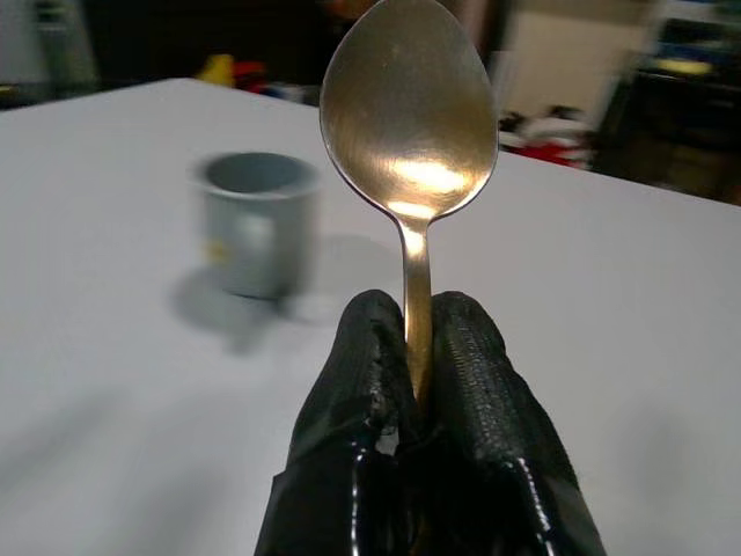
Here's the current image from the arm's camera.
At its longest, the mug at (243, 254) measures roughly 10.5 cm.
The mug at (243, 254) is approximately 7.0 cm in width.
